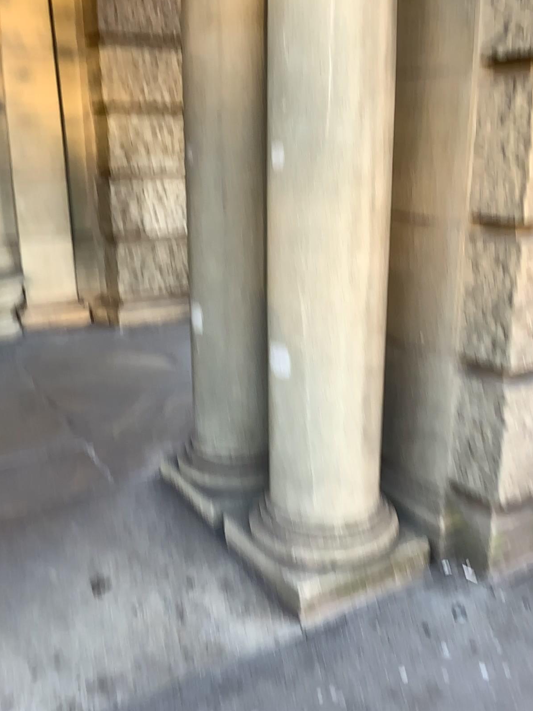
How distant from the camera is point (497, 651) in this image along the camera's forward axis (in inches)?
88.8

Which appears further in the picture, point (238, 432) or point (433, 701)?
point (238, 432)

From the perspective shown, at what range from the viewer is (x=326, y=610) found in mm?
2453

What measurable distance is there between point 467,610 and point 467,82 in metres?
1.77

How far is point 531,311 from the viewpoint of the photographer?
247 centimetres

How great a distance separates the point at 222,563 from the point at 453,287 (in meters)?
1.34

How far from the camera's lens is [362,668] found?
220 centimetres

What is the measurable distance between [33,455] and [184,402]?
97 cm

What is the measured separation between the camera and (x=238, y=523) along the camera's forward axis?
2.78m

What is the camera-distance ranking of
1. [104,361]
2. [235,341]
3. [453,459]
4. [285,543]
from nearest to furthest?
[285,543] → [453,459] → [235,341] → [104,361]

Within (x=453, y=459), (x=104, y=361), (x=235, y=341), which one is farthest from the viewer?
(x=104, y=361)

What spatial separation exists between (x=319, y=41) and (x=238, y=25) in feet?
2.18

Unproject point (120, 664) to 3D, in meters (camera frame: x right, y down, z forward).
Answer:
(-0.44, 0.94, 2.21)

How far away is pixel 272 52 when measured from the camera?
7.09ft

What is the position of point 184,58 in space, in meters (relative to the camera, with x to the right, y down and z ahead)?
(-0.31, -1.11, 2.65)

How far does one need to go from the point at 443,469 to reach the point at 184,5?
2.00 m

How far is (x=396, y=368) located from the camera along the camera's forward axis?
291 cm

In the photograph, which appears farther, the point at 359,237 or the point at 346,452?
the point at 346,452

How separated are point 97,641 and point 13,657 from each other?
0.82 ft

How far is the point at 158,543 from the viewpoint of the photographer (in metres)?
2.83

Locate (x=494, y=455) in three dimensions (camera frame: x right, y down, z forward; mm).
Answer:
(819, 361, 2561)

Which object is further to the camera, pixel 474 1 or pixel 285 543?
pixel 285 543

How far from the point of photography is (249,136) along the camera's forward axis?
2740 mm
